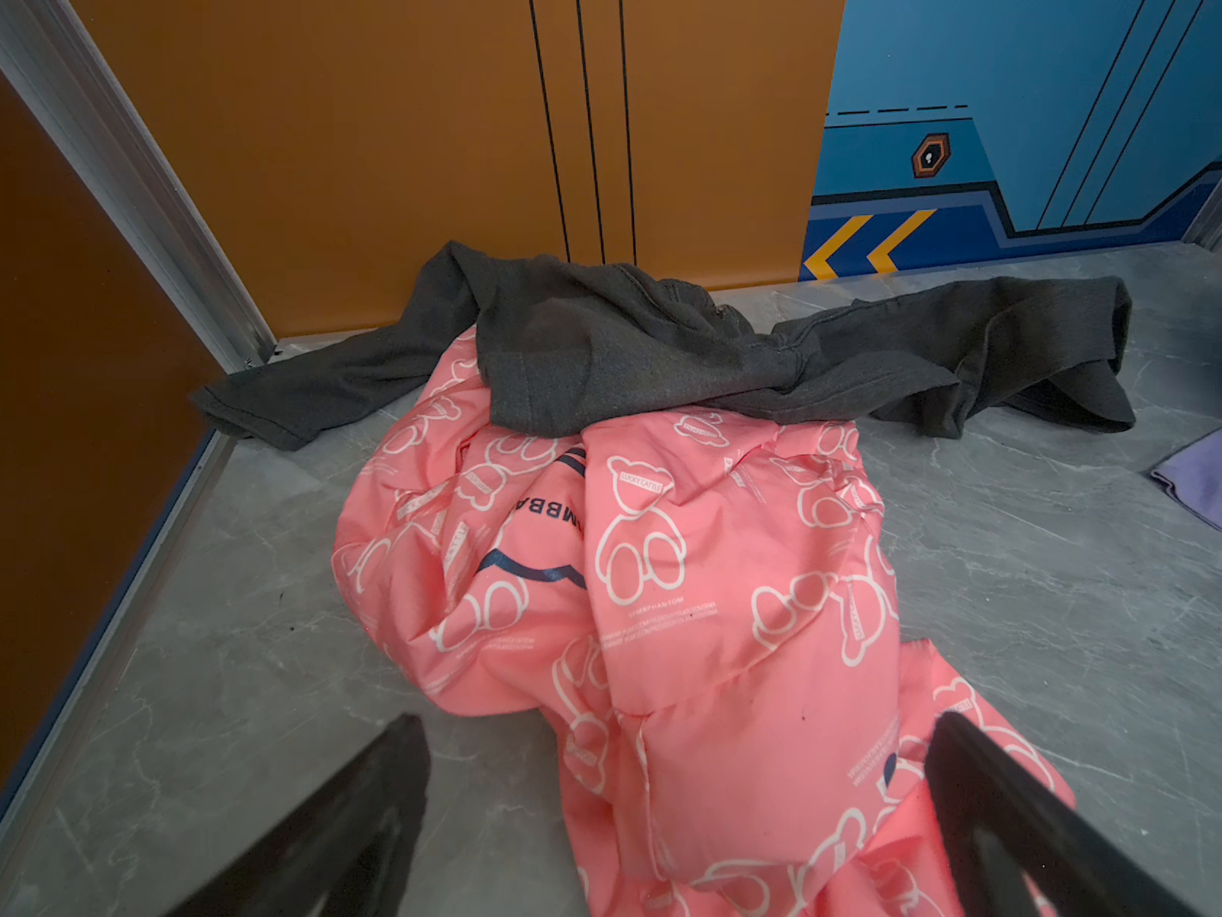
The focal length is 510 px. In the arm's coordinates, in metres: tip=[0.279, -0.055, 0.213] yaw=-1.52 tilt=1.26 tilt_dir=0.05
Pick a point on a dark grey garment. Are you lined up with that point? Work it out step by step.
Dark grey garment: at (596, 341)
Where the gripper would land if lowered vertically: (679, 862)
Error right in the image ≈ -0.051 m
Error up in the image ≈ 0.228 m
Image right, in the arm's axes = (cos(yaw), sin(yaw)) = (cos(-1.52), sin(-1.52)) = (0.051, -0.999)
Image up, in the arm's axes = (-sin(yaw), cos(yaw)) = (0.999, 0.051)
Move = error right * image right + error up * image up = -0.051 * (0.051, -0.999) + 0.228 * (0.999, 0.051) = (0.225, 0.063) m
Target = tip + move = (0.279, -0.055) + (0.225, 0.063) = (0.504, 0.008) m
Distance to move = sqrt(0.225^2 + 0.063^2) = 0.234 m
Lined up (within 0.02 m)? 0.234 >= 0.02, so no
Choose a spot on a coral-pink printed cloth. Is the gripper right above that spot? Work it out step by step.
Coral-pink printed cloth: at (641, 578)
Where the gripper would land if lowered vertically: (679, 862)
Error right in the image ≈ -0.016 m
Error up in the image ≈ 0.083 m
Image right, in the arm's axes = (cos(yaw), sin(yaw)) = (cos(-1.52), sin(-1.52)) = (0.051, -0.999)
Image up, in the arm's axes = (-sin(yaw), cos(yaw)) = (0.999, 0.051)
Move = error right * image right + error up * image up = -0.016 * (0.051, -0.999) + 0.083 * (0.999, 0.051) = (0.082, 0.020) m
Target = tip + move = (0.279, -0.055) + (0.082, 0.020) = (0.361, -0.035) m
Distance to move = sqrt(0.082^2 + 0.020^2) = 0.084 m
Lined up (within 0.02 m)? 0.084 >= 0.02, so no
